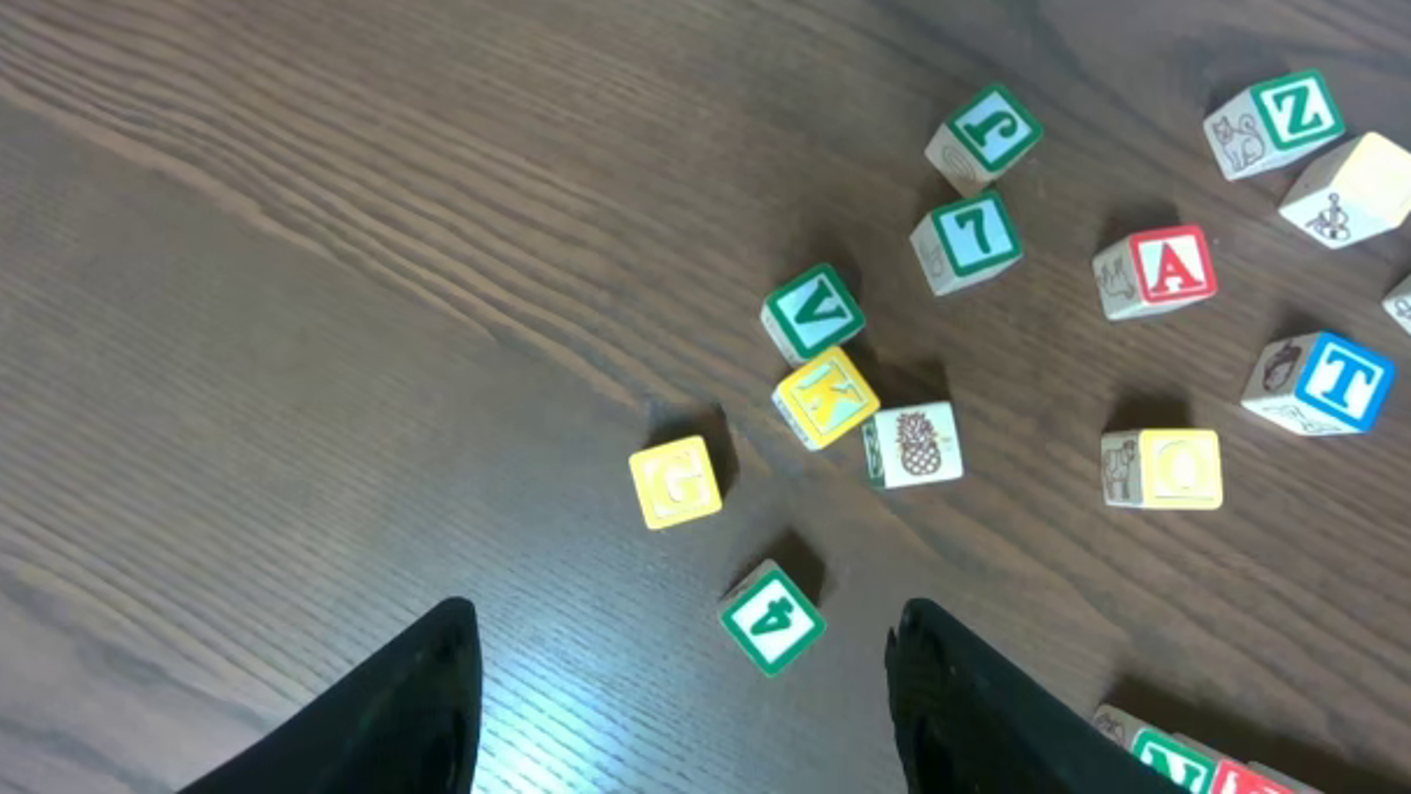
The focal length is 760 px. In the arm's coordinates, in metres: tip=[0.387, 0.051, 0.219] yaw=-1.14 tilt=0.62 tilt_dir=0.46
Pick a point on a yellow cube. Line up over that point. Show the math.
Yellow cube: at (674, 480)
Going straight down, the gripper lands at: (684, 541)
Gap right in the image: about -0.004 m
Gap up in the image: about 0.025 m
Image right, in the arm's axes = (cos(yaw), sin(yaw)) = (cos(-1.14), sin(-1.14)) = (0.418, -0.909)
Image up, in the arm's axes = (-sin(yaw), cos(yaw)) = (0.909, 0.418)
Move = gap right * image right + gap up * image up = -0.004 * (0.418, -0.909) + 0.025 * (0.909, 0.418) = (0.021, 0.014) m
Goal = tip + move = (0.387, 0.051) + (0.021, 0.014) = (0.408, 0.065) m
Length of the move = sqrt(0.021^2 + 0.014^2) = 0.025 m
Lined up before the move (within 0.02 m)? 0.025 >= 0.02, so no
